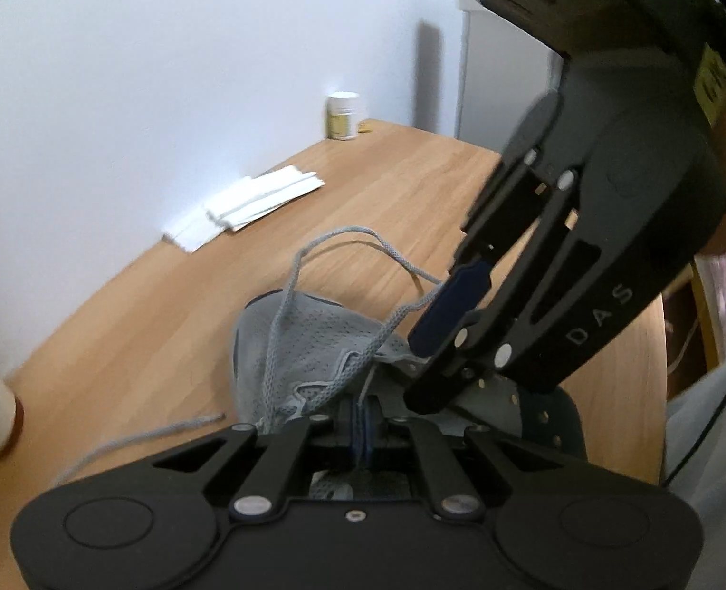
Of the two, the white cabinet located at (x=501, y=84) and the spot at (x=488, y=169), the one nearest the camera is the spot at (x=488, y=169).
The spot at (x=414, y=295) is at a depth of 27.9 centimetres.
Depth-wise, of the spot at (x=92, y=417) and the small white jar located at (x=342, y=115), the nearer is the spot at (x=92, y=417).
Weighing the spot at (x=127, y=448) against the spot at (x=319, y=173) for camera distance, the nearer is the spot at (x=127, y=448).
The distance from the camera to the spot at (x=79, y=227) is 24.2 centimetres.
From where the picture was taken, the spot at (x=59, y=263) is about 23.4 centimetres away.
